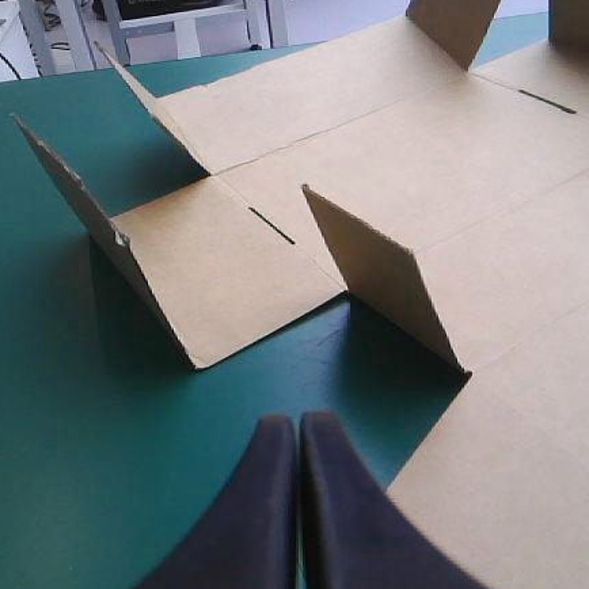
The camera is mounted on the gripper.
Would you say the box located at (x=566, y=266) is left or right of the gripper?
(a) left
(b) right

b

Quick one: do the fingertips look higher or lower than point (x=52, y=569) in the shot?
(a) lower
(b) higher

b

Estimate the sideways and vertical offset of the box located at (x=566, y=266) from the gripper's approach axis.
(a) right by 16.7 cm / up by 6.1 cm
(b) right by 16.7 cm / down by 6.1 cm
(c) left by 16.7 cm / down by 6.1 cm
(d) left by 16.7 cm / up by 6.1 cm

b

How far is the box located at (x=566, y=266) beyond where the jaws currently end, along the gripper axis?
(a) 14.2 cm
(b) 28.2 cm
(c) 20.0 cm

b

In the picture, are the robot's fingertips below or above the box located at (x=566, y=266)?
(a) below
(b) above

a

